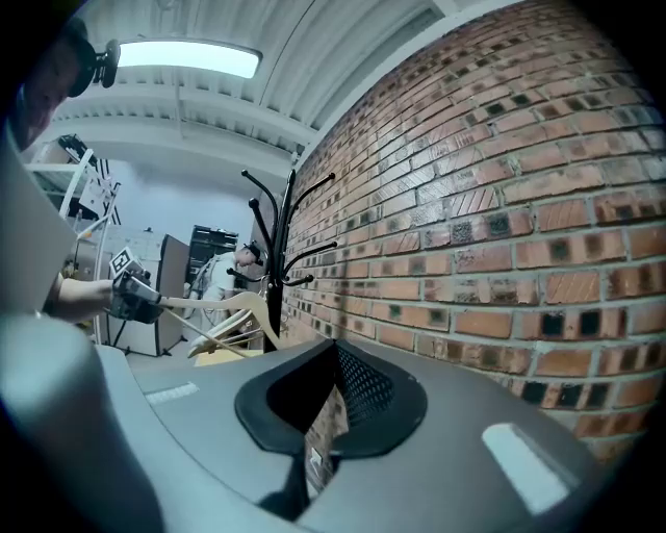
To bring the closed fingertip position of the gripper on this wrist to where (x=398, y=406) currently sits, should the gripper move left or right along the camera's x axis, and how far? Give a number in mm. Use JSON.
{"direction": "right", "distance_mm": 29}

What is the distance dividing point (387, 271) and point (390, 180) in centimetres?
29.3

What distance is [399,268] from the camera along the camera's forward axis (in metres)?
0.399

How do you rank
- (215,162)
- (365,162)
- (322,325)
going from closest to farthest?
(365,162), (322,325), (215,162)

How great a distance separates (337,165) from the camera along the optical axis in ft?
2.511

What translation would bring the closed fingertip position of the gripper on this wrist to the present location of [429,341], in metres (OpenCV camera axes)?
(0.217, 0.118, 0.193)

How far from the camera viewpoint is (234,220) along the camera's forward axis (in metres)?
5.041

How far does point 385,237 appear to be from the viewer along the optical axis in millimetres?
453

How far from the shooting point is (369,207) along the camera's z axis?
0.523 meters

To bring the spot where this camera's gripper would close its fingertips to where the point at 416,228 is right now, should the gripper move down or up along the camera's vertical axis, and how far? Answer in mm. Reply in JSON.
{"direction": "up", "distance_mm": 146}

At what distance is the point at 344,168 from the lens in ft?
2.293

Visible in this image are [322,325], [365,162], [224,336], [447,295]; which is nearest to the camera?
[447,295]

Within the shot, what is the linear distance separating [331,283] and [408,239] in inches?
14.43

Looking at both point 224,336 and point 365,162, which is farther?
point 365,162

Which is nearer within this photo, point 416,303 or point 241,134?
point 416,303

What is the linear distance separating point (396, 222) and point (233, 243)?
6265 millimetres

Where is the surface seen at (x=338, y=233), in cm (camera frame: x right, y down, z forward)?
(1.7, -13.3, 65.9)

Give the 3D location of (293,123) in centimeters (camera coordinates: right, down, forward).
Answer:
(-40.8, -141.8, 123.3)

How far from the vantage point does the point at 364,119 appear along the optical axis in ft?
2.013

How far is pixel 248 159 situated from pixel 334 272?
67.45 inches

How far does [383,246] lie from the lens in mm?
453

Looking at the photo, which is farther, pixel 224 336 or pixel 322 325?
pixel 322 325

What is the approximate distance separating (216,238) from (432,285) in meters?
6.561

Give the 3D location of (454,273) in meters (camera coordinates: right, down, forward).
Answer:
(0.249, 0.017, 0.281)

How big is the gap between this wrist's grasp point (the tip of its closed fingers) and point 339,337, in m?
0.503

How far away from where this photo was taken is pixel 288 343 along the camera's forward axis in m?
0.975

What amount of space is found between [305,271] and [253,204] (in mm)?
628
